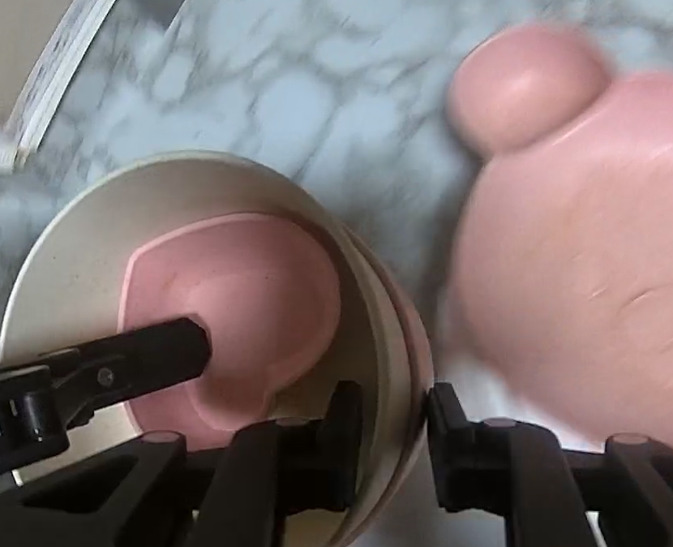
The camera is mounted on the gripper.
So how far away from us is the spot at (369, 206) in this picture? (Unit: cm)
31.8 cm.
Determine the distance from the spot at (647, 150) to the spot at (13, 154). (Unit: cm)
38.5 cm.
which is deeper the spot at (489, 389) or the spot at (24, 299)
The spot at (489, 389).
The spot at (549, 96) is it farther from camera than the spot at (13, 154)? (Y/N)
N.
What's nearer the camera in this picture, the spot at (647, 150) or the spot at (107, 12)?
The spot at (647, 150).
what's the real distance the spot at (369, 206) to the spot at (107, 12)
(Unit: cm)
25.8 cm.
